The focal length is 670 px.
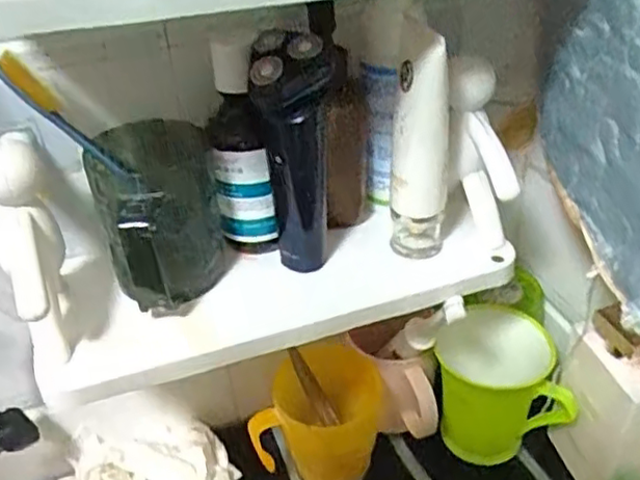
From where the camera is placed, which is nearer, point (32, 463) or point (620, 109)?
point (620, 109)

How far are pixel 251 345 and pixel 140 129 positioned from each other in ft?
0.507

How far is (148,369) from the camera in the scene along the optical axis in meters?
0.404

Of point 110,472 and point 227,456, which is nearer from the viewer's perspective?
point 110,472

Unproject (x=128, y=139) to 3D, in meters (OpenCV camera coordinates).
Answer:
(-0.122, -0.064, 0.430)

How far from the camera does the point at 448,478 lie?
24.24 inches

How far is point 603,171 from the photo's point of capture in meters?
0.418

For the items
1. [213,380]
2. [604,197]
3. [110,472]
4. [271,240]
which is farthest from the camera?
[213,380]

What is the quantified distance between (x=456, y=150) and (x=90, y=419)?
37.0cm

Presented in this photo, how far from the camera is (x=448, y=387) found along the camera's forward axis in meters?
0.561

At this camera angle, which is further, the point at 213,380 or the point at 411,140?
the point at 213,380

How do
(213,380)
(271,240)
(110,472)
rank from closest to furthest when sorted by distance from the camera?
(271,240) → (110,472) → (213,380)

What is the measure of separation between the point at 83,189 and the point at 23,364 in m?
0.164

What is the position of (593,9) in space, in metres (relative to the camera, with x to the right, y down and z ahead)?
(0.163, -0.137, 0.401)

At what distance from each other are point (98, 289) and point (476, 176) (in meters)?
0.275

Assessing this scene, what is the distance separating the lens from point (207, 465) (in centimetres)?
57.7

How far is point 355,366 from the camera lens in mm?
571

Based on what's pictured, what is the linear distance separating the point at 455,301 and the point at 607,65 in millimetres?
176

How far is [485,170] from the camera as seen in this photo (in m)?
0.479

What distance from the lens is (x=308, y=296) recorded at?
459 millimetres

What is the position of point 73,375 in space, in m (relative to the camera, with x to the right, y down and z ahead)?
(-0.146, 0.080, 0.400)

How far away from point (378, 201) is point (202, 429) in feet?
0.887

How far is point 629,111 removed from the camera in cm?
37.8
